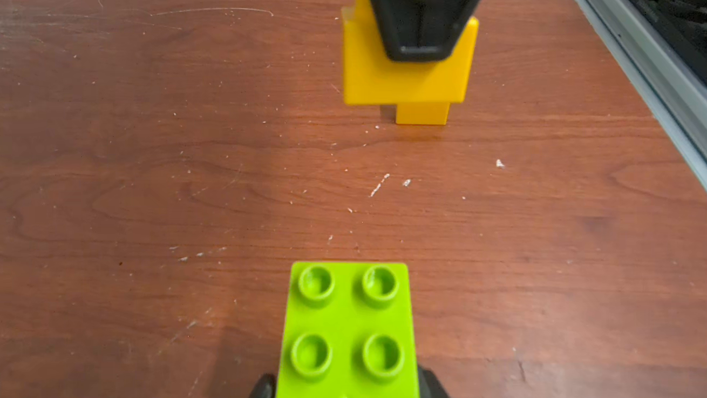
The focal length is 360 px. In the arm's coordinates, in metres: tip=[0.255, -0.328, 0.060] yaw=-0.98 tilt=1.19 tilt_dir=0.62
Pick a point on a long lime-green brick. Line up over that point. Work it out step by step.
Long lime-green brick: pixel (346, 364)
Spot straight below the gripper: (350, 382)
Gap right in the image ≈ 0.000 m
Gap up in the image ≈ 0.001 m
Image right, in the arm's axes = (cos(yaw), sin(yaw)) = (cos(-0.98), sin(-0.98)) = (0.557, -0.830)
Image up, in the arm's axes = (-sin(yaw), cos(yaw)) = (0.830, 0.557)
Move = gap right * image right + gap up * image up = 0.000 * (0.557, -0.830) + 0.001 * (0.830, 0.557) = (0.001, 0.001) m
Target = tip + move = (0.255, -0.328) + (0.001, 0.001) = (0.256, -0.327) m
Length of the move = sqrt(0.001^2 + 0.001^2) = 0.001 m
Lined up already (within 0.02 m)? 0.001 < 0.02, so yes
